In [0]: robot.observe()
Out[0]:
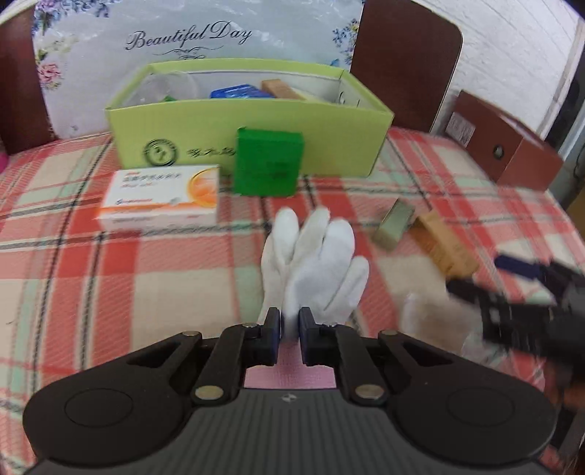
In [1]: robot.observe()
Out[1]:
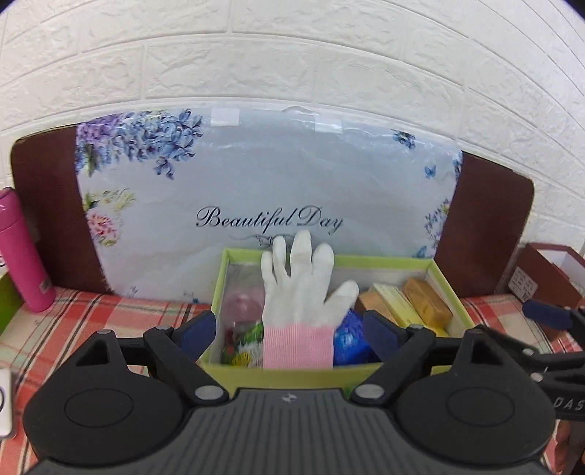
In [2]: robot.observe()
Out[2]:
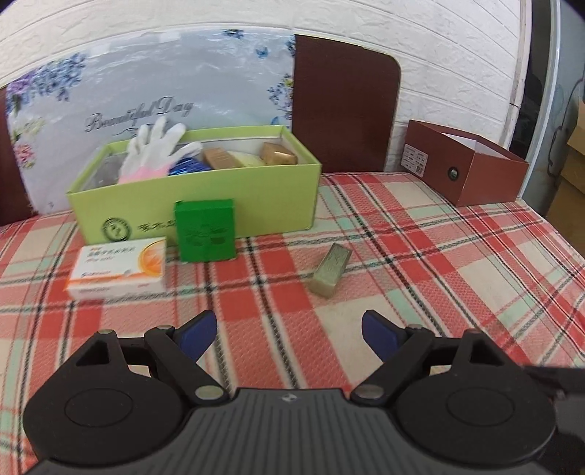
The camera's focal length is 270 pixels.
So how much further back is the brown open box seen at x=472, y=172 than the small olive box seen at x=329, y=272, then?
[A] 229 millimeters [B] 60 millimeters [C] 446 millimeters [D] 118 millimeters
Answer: D
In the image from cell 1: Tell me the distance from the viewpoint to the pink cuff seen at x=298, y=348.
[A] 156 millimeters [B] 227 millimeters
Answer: B
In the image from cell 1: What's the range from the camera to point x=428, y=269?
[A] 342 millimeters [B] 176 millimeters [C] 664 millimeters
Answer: A
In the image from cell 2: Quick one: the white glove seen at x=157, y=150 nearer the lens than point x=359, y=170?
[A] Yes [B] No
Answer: A
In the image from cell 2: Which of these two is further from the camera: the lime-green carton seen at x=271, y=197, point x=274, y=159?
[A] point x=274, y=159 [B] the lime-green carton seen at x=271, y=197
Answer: A
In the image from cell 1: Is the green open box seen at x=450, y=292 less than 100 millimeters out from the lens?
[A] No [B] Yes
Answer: A
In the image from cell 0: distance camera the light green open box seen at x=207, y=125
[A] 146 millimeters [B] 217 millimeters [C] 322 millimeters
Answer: B
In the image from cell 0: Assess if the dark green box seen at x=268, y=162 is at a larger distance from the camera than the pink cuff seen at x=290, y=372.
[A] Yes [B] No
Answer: A
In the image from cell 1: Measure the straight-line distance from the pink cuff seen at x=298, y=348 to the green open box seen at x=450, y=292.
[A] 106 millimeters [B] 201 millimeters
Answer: B
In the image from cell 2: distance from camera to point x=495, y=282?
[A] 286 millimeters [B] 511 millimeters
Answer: A
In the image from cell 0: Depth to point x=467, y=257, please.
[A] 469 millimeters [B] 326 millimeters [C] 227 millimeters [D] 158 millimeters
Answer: C
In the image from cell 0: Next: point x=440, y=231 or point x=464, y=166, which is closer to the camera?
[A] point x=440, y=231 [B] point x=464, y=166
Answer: A
